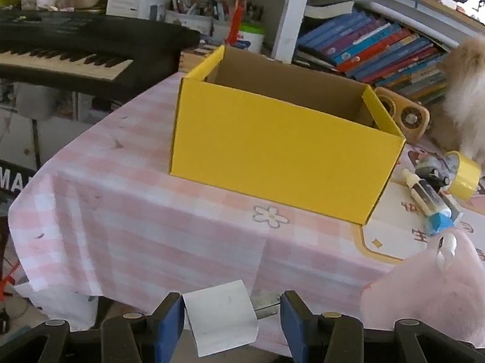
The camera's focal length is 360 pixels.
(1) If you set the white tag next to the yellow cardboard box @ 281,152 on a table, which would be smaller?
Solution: the white tag
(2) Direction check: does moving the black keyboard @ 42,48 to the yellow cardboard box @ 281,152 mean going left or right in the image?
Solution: right
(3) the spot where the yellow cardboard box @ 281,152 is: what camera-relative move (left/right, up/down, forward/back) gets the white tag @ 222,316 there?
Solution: right: 2.1 in, up: 4.1 in, forward: 8.9 in
